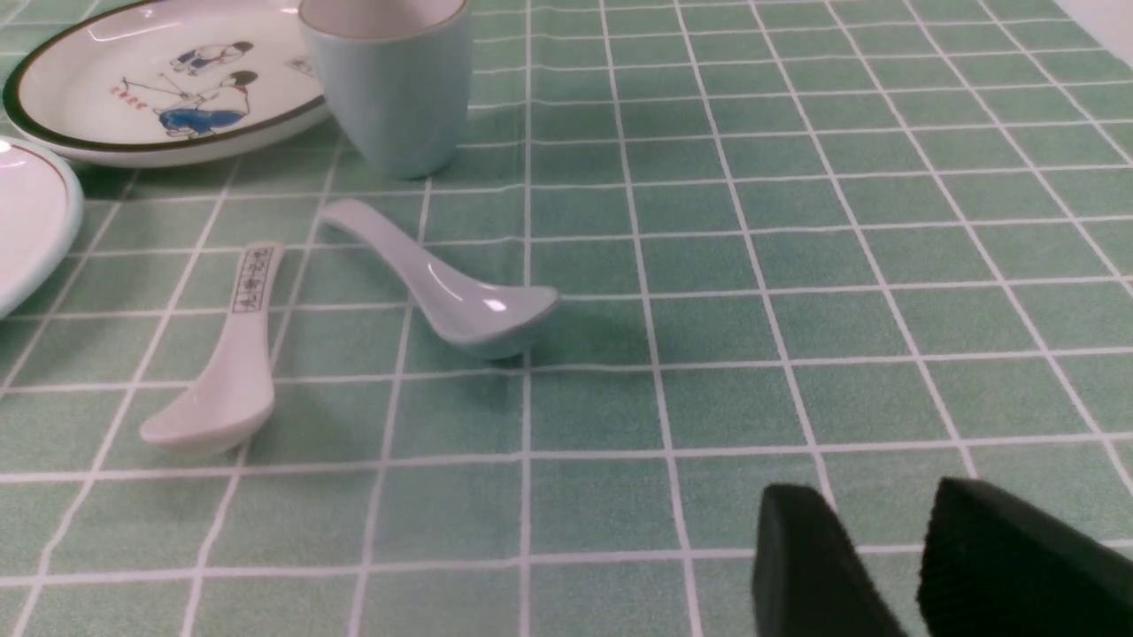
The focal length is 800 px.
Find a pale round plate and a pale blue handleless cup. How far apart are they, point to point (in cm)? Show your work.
Pale round plate: at (171, 85), depth ≈ 45.0 cm
Pale blue handleless cup: at (387, 45), depth ≈ 33.0 cm
Gap in the image plane ≈ 15.1 cm
Depth gap = 45.0 - 33.0 = 12.0 cm
Straight-line distance = sqrt(gap in the image plane^2 + depth gap^2) = sqrt(15.1^2 + 12.0^2) = 19.3 cm
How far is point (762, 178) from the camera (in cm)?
39.0
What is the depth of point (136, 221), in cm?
37.1
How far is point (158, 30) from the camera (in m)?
0.488
